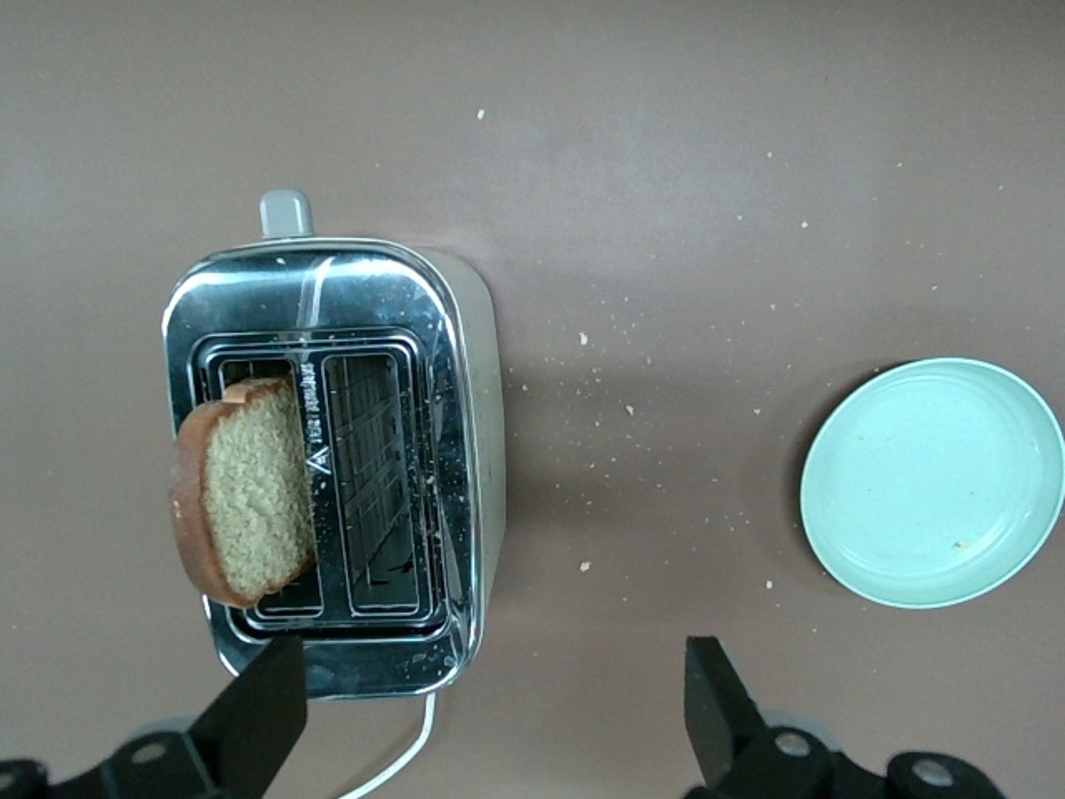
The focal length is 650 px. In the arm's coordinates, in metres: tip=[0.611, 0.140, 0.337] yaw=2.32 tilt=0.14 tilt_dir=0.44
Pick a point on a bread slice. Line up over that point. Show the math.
Bread slice: at (238, 495)
Where the gripper would land: (543, 388)
Offset right in the picture: about -0.136 m
Offset up in the picture: about -0.008 m
Picture right, in the arm's axes = (cos(yaw), sin(yaw)) = (cos(2.32), sin(2.32)) = (-0.681, 0.732)
Picture up, in the arm's axes = (-sin(yaw), cos(yaw)) = (-0.732, -0.681)
Move = offset right * picture right + offset up * picture up = -0.136 * (-0.681, 0.732) + (-0.008) * (-0.732, -0.681) = (0.098, -0.094) m
New position = tip + move = (0.611, 0.140) + (0.098, -0.094) = (0.709, 0.046) m
Length of the move = sqrt(0.098^2 + (-0.094)^2) = 0.136 m
Lined up before the move (within 0.02 m)? 0.136 >= 0.02, so no
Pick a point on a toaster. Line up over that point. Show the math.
Toaster: at (378, 328)
Where the gripper would land: (543, 388)
Offset right in the picture: about -0.071 m
Offset up in the picture: about 0.066 m
Picture right, in the arm's axes = (cos(yaw), sin(yaw)) = (cos(2.32), sin(2.32)) = (-0.681, 0.732)
Picture up, in the arm's axes = (-sin(yaw), cos(yaw)) = (-0.732, -0.681)
Move = offset right * picture right + offset up * picture up = -0.071 * (-0.681, 0.732) + 0.066 * (-0.732, -0.681) = (0.000, -0.097) m
New position = tip + move = (0.611, 0.140) + (0.000, -0.097) = (0.611, 0.043) m
Length of the move = sqrt(0.000^2 + (-0.097)^2) = 0.097 m
Lined up before the move (within 0.02 m)? 0.097 >= 0.02, so no
